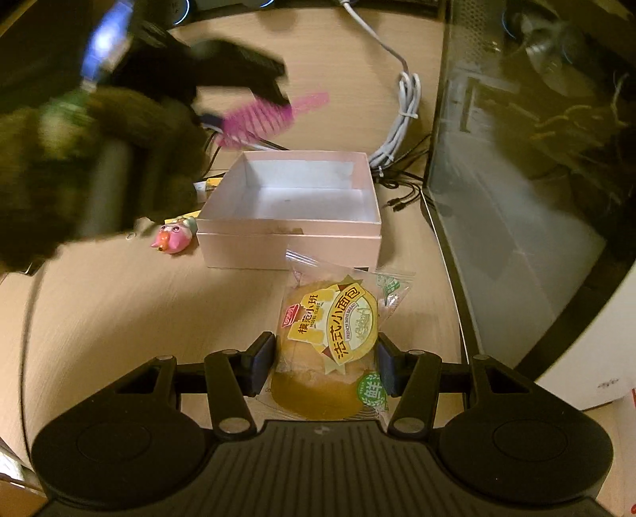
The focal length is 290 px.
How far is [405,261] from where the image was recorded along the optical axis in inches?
13.83

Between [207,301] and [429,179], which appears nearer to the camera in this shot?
[207,301]

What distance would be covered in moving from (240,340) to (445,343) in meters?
0.199

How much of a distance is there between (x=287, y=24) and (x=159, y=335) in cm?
47.2

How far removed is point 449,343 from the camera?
268 millimetres

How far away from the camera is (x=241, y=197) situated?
43.9cm

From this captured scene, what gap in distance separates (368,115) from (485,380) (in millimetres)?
471

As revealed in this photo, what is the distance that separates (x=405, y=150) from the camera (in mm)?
455

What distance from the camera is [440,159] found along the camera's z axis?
1.194 feet

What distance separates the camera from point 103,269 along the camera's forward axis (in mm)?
340

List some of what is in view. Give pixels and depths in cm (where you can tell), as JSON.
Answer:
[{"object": "glass-sided computer case", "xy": [536, 179]}, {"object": "small pink toy", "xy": [175, 238], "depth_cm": 33.9}, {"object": "packaged mini bread", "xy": [332, 334], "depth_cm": 11.8}, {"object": "box", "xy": [292, 244]}]

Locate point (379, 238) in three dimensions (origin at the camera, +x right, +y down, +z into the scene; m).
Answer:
(0.061, -0.030, 0.303)

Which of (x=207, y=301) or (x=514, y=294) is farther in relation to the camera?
(x=207, y=301)

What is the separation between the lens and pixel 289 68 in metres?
0.403

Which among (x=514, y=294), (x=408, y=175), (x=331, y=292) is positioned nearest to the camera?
(x=331, y=292)

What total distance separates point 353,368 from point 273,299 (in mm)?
206

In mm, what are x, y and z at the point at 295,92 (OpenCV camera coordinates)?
(-41, -290, 431)

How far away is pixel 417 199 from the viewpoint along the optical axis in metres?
0.464
